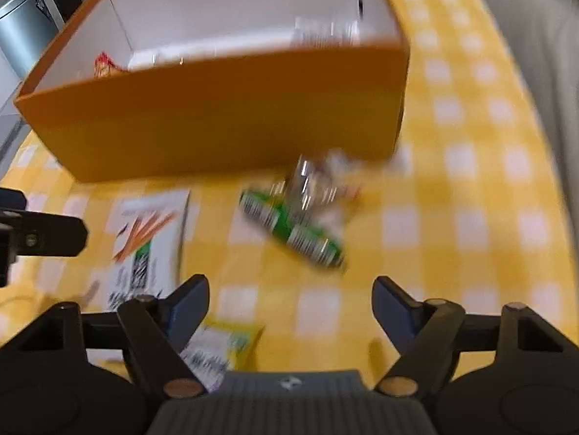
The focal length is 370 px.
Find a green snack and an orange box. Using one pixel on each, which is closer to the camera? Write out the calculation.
Green snack: pixel (312, 242), depth ≈ 24.0 cm
Orange box: pixel (268, 54), depth ≈ 20.4 cm
Comparison: 20.4 < 24.0
Closer to the camera: orange box
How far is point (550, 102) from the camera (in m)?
0.467
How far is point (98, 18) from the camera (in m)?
0.341
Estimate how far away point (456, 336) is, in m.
0.077
